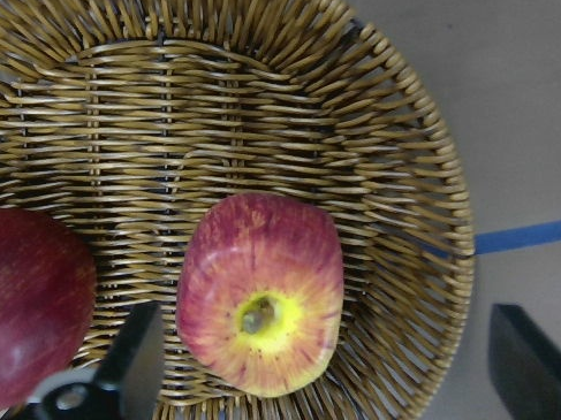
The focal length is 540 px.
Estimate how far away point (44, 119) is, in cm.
25.7
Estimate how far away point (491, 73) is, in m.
0.26
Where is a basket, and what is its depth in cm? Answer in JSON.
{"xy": [112, 83], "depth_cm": 24.7}
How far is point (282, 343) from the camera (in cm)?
21.0
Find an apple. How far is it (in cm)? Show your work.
Pixel: (260, 284)
Edge pixels: (246, 392), (275, 195)
Size in the image = √((275 − 246)² + (392 − 195)²) = 199 px
Actual size ≈ 7.9 cm
Distance from the camera = focal length × actual size ÷ size in the image = 540 × 7.9 ÷ 199 = 21.4 cm
